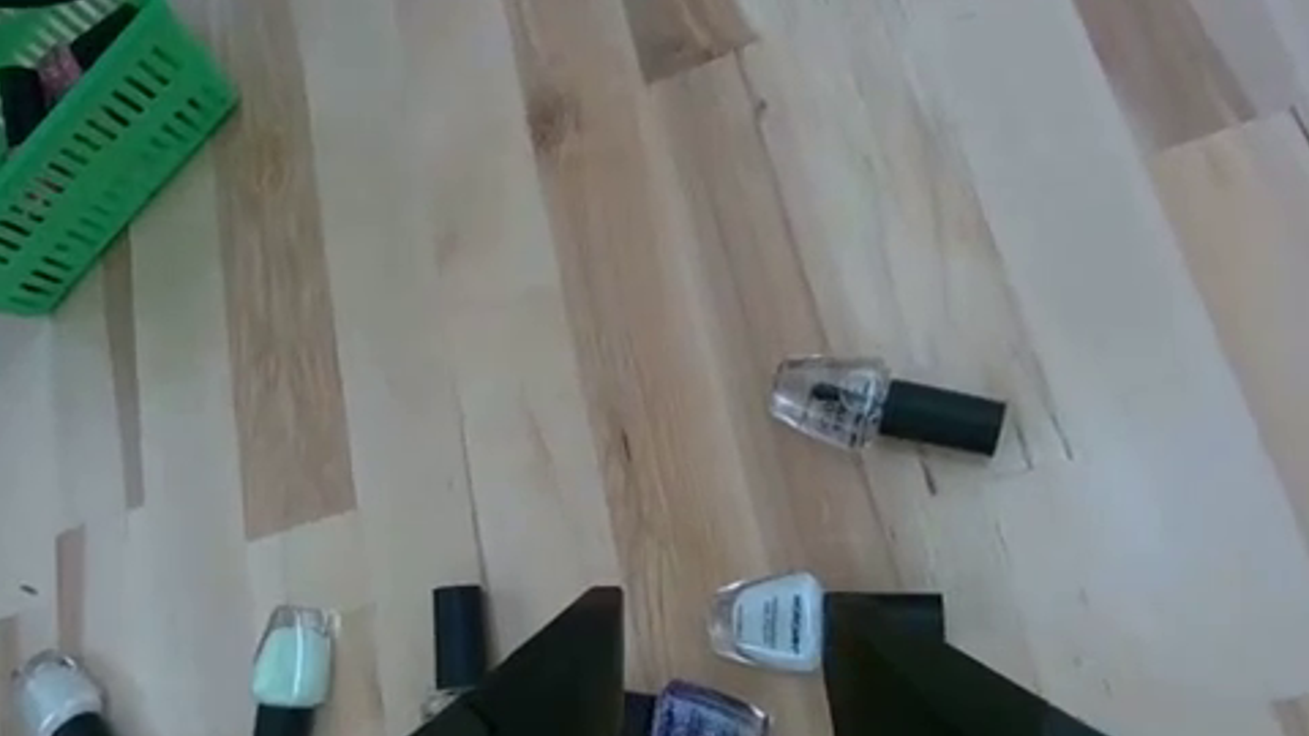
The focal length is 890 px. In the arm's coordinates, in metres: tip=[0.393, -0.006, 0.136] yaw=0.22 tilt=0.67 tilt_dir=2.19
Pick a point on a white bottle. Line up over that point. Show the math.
White bottle: at (764, 617)
Going straight down, the gripper lands at: (837, 666)
Offset right in the image: about -0.017 m
Offset up in the image: about 0.012 m
Image right, in the arm's axes = (cos(yaw), sin(yaw)) = (cos(0.22), sin(0.22)) = (0.976, 0.218)
Image up, in the arm's axes = (-sin(yaw), cos(yaw)) = (-0.218, 0.976)
Move = offset right * image right + offset up * image up = -0.017 * (0.976, 0.218) + 0.012 * (-0.218, 0.976) = (-0.019, 0.008) m
Target = tip + move = (0.393, -0.006) + (-0.019, 0.008) = (0.374, 0.002) m
Length of the move = sqrt((-0.019)^2 + 0.008^2) = 0.021 m
Lined up before moving (within 0.02 m)? 0.021 >= 0.02, so no
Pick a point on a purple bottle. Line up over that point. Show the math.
Purple bottle: at (707, 731)
Going straight down, the gripper lands at: (837, 666)
Offset right in the image: about -0.035 m
Offset up in the image: about -0.017 m
Image right, in the arm's axes = (cos(yaw), sin(yaw)) = (cos(0.22), sin(0.22)) = (0.976, 0.218)
Image up, in the arm's axes = (-sin(yaw), cos(yaw)) = (-0.218, 0.976)
Move = offset right * image right + offset up * image up = -0.035 * (0.976, 0.218) + (-0.017) * (-0.218, 0.976) = (-0.030, -0.024) m
Target = tip + move = (0.393, -0.006) + (-0.030, -0.024) = (0.363, -0.030) m
Length of the move = sqrt((-0.030)^2 + (-0.024)^2) = 0.038 m
Lined up before moving (within 0.02 m)? 0.038 >= 0.02, so no
